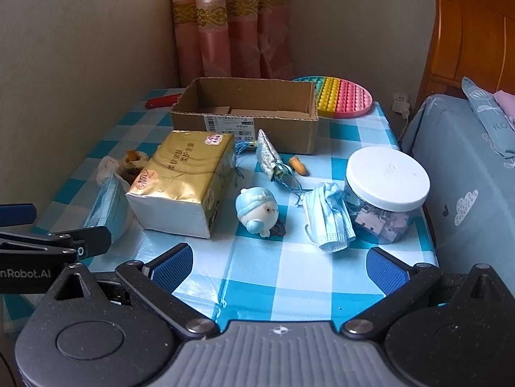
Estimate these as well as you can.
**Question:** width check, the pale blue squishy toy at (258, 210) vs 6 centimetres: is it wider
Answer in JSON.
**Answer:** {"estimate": false}

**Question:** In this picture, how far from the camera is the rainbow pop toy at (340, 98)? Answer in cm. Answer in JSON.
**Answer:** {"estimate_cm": 56.4}

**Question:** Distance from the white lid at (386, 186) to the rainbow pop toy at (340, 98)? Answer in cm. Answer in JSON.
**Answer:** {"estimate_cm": 35.4}

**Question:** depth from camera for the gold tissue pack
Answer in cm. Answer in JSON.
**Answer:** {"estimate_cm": 28.1}

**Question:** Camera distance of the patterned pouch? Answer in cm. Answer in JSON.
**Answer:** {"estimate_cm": 35.2}

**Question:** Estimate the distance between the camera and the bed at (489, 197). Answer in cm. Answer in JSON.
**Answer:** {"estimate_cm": 55.7}

